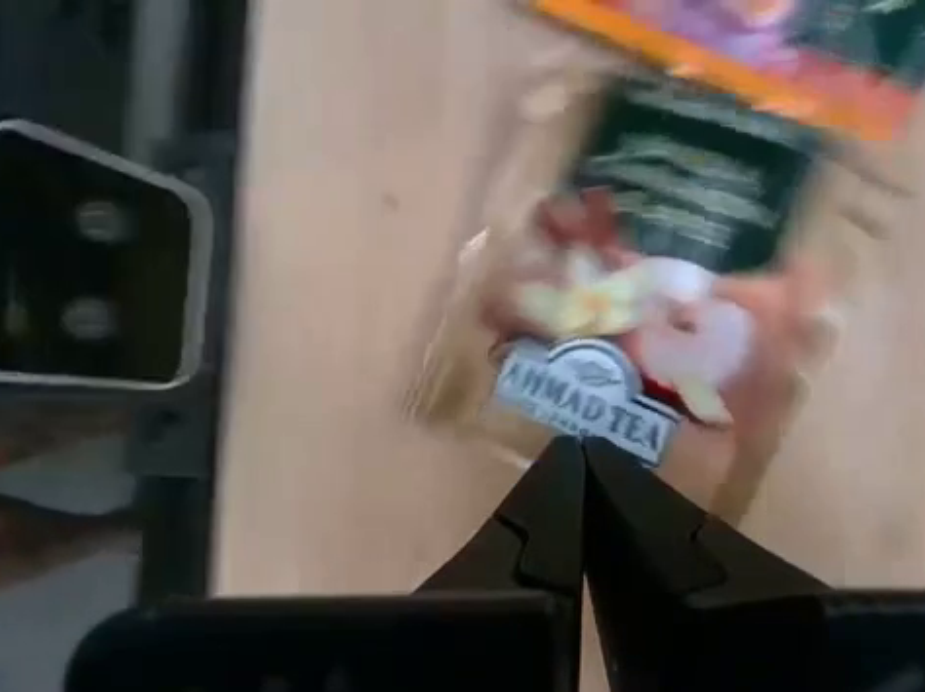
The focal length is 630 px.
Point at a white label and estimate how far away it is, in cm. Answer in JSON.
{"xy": [574, 390], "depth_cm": 11.2}
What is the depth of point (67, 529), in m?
0.139
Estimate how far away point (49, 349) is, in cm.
10.6
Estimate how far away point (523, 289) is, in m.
0.118
